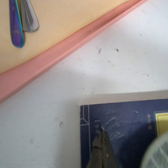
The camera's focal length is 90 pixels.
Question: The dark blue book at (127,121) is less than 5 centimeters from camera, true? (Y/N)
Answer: N

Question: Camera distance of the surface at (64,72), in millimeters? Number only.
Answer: 112

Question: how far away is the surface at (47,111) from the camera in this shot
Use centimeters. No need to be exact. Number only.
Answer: 11

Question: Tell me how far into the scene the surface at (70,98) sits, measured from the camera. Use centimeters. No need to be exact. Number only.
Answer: 11

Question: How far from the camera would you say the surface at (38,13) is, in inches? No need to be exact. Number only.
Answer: 5

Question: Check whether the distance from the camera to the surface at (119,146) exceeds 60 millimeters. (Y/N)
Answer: Y

